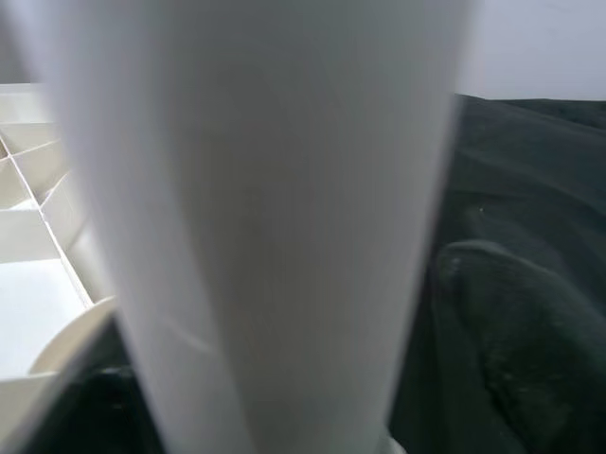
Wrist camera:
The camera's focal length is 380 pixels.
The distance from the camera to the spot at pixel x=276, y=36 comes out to 64 millimetres.
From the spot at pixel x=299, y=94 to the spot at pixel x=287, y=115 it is 5 millimetres.
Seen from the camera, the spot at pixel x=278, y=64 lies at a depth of 64 millimetres.
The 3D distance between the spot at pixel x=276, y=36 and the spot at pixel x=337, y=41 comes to 22 millimetres.
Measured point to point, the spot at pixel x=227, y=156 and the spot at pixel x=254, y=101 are 10 millimetres apart.
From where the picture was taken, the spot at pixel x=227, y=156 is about 60 millimetres away.
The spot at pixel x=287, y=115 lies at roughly 65 millimetres from the camera.
